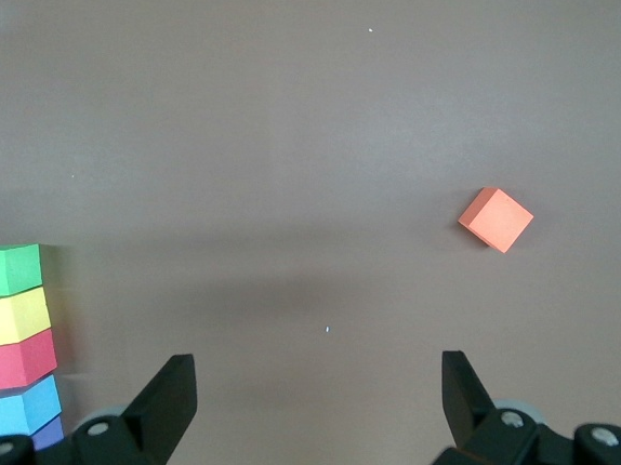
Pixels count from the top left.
The width of the orange cube at <493, 216> is 7.1 cm.
